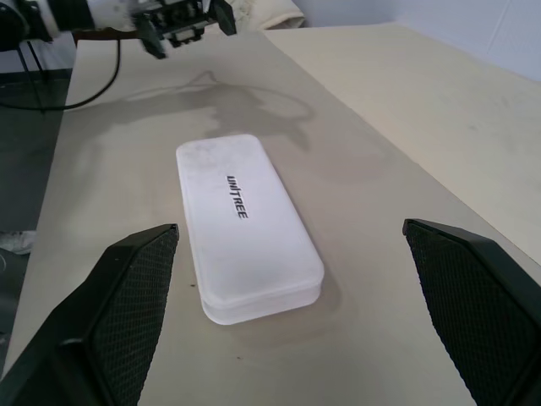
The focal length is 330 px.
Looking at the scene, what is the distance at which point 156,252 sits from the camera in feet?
0.28

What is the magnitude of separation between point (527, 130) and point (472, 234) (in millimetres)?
494

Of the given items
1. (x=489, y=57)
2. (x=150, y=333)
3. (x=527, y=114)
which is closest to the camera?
(x=150, y=333)

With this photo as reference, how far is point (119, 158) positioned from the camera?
0.37 m

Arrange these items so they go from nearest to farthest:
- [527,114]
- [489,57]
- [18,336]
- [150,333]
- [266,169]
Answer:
[150,333], [18,336], [266,169], [527,114], [489,57]

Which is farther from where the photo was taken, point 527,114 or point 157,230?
point 527,114

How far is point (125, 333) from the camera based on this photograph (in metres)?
0.06

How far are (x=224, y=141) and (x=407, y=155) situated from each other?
0.22m

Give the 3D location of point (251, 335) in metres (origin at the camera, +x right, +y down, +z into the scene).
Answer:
(-0.010, 0.090, 0.225)

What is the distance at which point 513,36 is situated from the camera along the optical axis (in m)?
0.61

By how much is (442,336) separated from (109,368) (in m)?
0.07

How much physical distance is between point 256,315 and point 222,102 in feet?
1.08

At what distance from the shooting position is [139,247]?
7.5 cm

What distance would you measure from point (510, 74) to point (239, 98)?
0.51m

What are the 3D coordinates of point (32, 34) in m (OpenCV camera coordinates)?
(-0.246, -0.177, 0.348)

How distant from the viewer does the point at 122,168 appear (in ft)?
1.17

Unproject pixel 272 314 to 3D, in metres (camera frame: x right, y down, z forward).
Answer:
(0.004, 0.079, 0.237)

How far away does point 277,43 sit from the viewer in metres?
0.69

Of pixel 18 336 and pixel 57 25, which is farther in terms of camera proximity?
pixel 57 25

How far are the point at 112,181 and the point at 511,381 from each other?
13.92 inches

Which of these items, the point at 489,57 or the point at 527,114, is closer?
the point at 527,114

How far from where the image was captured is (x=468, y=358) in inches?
2.77

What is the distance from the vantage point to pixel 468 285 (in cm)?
7.1
